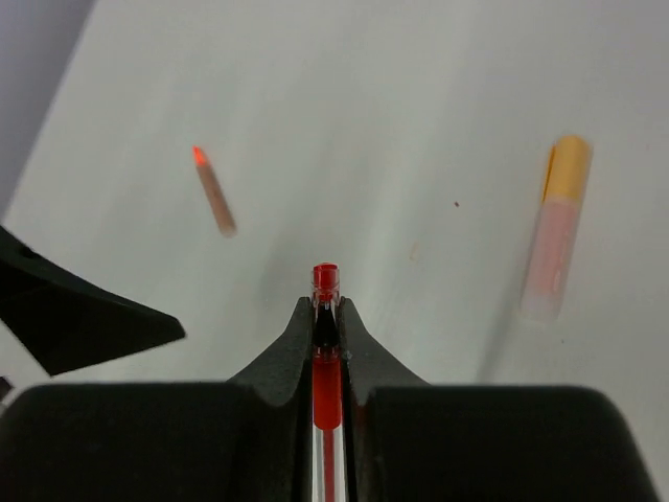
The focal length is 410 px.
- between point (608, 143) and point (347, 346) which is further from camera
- Point (608, 143) is the more distant one.
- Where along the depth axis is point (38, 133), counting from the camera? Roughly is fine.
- Depth: 58 centimeters.
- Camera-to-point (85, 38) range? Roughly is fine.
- Around 53 centimeters.
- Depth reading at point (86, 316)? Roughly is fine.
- I'd say 19 centimeters.
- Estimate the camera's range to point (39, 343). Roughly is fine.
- Estimated at 20 centimeters.
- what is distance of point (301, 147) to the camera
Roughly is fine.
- Close to 35 centimeters.
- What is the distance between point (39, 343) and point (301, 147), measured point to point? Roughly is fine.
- My estimate is 24 centimeters.
